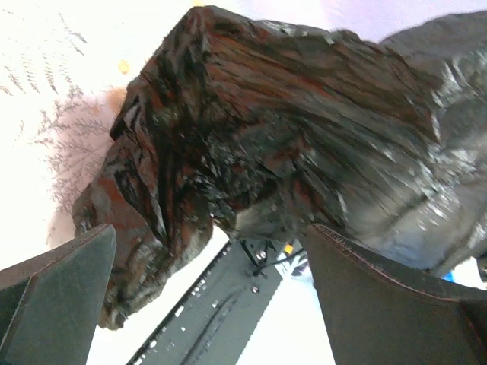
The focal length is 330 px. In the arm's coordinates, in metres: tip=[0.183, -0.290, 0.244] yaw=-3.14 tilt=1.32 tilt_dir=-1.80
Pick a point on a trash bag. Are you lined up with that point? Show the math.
Trash bag: pixel (292, 125)
Spot straight below the gripper: (49, 268)
Error right in the image ~ 0.068 m
Error up in the image ~ 0.080 m
Image right, in the arm's axes = (cos(yaw), sin(yaw)) = (cos(-3.14), sin(-3.14)) = (-1.000, -0.002)
Image up, in the arm's axes = (-sin(yaw), cos(yaw)) = (0.002, -1.000)
Move = error right * image right + error up * image up = 0.068 * (-1.000, -0.002) + 0.080 * (0.002, -1.000) = (-0.068, -0.080) m
Target = tip + move = (0.183, -0.290) + (-0.068, -0.080) = (0.115, -0.370) m
Length of the move = sqrt((-0.068)**2 + (-0.080)**2) = 0.105 m
Lined up (within 0.02 m)? 0.105 >= 0.02, so no
